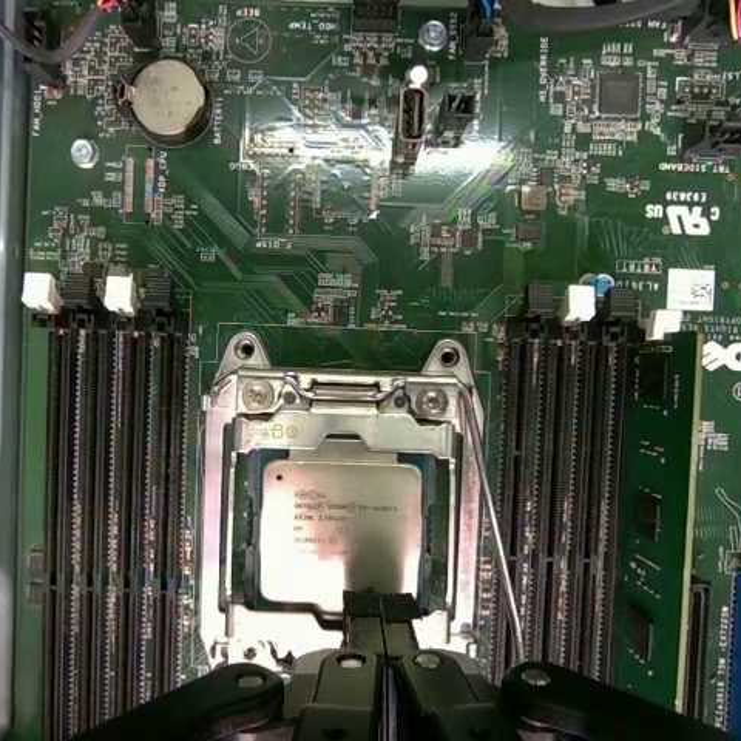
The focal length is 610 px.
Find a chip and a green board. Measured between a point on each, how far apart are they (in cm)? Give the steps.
Chip: at (618, 93), depth ≈ 16.7 cm
Green board: at (286, 227), depth ≈ 16.8 cm
Offset across the image ≈ 9.9 cm
Depth offset = 16.8 - 16.7 = 0.1 cm
Straight-line distance = √(offset across the image² + depth offset²) = √(9.9² + 0.1²) = 9.9 cm
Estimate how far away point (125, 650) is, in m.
0.169
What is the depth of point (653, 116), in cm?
16.7
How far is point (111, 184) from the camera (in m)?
0.168
